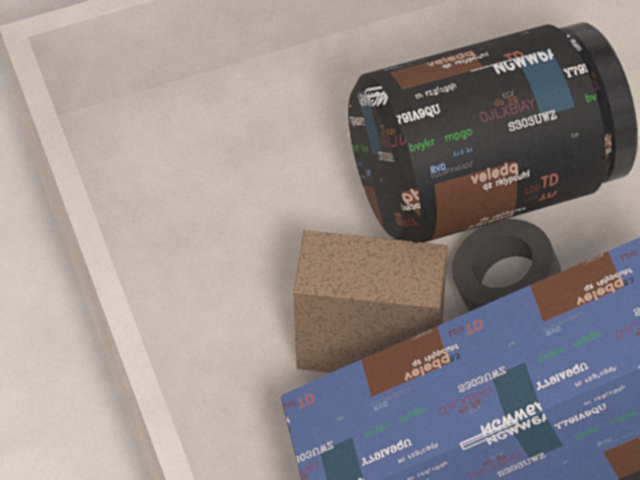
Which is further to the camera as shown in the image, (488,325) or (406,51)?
(406,51)

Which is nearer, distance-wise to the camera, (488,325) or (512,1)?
(488,325)

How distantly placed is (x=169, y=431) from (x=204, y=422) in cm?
8.6

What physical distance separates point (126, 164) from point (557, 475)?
1.048 ft

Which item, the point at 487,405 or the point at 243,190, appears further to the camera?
the point at 243,190

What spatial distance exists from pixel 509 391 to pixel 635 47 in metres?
0.319

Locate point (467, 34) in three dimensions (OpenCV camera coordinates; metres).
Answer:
(0.083, -0.116, 1.254)

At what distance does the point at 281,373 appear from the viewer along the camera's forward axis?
113.2cm

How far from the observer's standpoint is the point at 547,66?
42.36 inches

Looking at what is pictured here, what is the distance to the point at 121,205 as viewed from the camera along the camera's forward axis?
1192mm

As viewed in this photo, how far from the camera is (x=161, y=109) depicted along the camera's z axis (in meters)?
1.227

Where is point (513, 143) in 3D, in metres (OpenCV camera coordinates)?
(0.093, -0.046, 1.065)

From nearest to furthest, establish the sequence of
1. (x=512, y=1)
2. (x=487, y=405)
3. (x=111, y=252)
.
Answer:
(x=487, y=405) < (x=111, y=252) < (x=512, y=1)

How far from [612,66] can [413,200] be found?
0.120 m

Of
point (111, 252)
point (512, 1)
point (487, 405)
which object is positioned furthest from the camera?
point (512, 1)

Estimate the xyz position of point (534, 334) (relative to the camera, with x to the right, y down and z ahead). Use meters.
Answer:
(0.097, 0.043, 1.010)

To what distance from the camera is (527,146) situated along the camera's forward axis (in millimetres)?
1067

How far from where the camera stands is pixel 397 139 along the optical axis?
1.056m

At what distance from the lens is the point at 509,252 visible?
1157mm

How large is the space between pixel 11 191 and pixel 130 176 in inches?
2.55

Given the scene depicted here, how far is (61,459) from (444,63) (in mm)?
273

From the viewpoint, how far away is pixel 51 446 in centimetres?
111.4

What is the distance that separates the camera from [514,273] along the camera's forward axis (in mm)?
1164
